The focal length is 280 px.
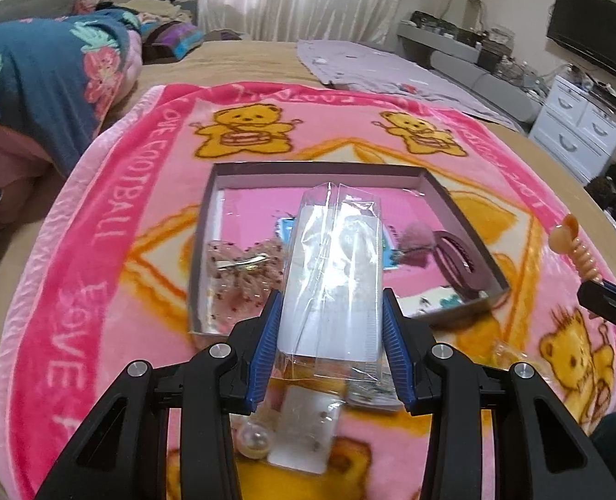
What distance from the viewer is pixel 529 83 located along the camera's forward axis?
1207 mm

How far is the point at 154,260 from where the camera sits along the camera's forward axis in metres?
0.27

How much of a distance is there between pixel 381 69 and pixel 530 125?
1.09 meters

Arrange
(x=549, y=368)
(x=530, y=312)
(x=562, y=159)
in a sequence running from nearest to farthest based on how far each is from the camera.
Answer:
(x=549, y=368) < (x=530, y=312) < (x=562, y=159)

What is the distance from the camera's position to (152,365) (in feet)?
0.65

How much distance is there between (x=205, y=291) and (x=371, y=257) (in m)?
0.16

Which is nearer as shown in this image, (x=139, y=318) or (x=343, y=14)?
(x=139, y=318)

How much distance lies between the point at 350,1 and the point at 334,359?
2.93 m

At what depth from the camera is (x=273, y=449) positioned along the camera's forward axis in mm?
158

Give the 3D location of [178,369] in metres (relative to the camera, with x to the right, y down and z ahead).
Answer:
(-0.040, 0.038, 0.076)

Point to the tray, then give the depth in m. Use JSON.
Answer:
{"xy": [459, 219], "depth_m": 0.321}

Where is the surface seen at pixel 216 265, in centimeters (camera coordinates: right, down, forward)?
(-7.8, 1.4, 23.3)

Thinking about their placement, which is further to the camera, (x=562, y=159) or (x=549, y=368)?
(x=562, y=159)

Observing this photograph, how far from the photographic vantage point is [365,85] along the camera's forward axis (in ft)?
2.31

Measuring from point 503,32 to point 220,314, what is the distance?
261.5cm

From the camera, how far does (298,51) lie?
106.0 centimetres

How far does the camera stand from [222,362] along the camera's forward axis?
0.250ft

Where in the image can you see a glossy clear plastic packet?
(335, 268)

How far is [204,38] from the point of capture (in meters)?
1.15
